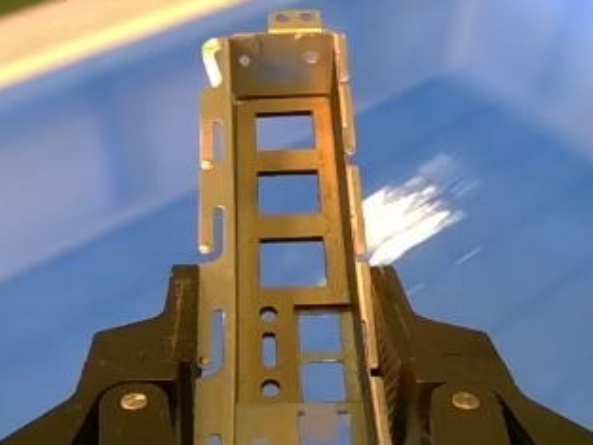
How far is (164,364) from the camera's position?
12.8 centimetres

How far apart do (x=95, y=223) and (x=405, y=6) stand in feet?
0.61

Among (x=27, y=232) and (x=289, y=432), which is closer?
(x=289, y=432)

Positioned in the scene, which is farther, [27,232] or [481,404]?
[27,232]

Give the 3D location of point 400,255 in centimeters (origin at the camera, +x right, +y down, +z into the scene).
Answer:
(4.0, 1.4, 33.3)

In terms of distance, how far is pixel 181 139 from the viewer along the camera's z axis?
0.34 m

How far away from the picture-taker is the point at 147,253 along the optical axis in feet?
1.05

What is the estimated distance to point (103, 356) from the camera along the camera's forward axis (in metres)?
0.13

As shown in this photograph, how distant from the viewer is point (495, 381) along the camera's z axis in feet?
0.42

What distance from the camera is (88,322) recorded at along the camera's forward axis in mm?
294

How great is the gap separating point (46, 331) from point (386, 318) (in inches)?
7.08

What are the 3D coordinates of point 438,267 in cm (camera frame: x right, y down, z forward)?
(5.5, 1.8, 33.0)

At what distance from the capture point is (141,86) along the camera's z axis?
0.31 meters

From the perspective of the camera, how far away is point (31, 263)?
312 mm

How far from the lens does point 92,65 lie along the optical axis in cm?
29.3

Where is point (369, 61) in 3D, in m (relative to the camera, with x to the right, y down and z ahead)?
(0.034, -0.076, 0.406)

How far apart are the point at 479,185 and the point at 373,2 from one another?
100mm

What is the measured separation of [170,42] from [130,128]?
1.38 inches

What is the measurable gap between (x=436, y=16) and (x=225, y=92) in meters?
0.26
